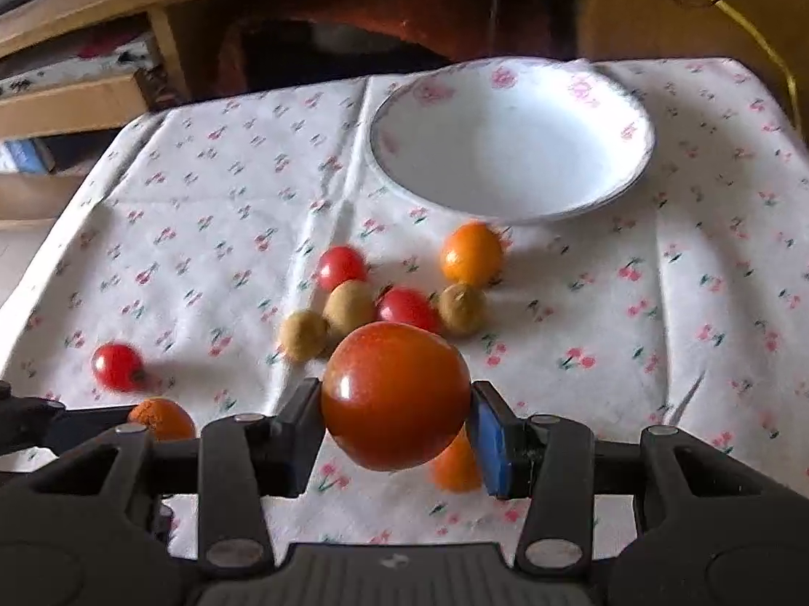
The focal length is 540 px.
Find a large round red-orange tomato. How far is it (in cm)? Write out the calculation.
Pixel: (394, 397)
Edge pixels: (321, 396), (470, 396)
Apparent span = 470 - 321 = 149 px
Physical span: about 3.6 cm
Distance = focal length * physical span / apparent span = 540 * 3.6 / 149 = 13.0 cm
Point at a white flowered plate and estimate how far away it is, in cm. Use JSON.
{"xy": [511, 141], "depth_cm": 35.8}
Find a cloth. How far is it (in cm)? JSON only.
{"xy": [722, 305], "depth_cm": 24.1}
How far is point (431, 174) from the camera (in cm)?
34.1
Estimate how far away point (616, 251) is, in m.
0.288
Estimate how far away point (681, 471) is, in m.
0.070
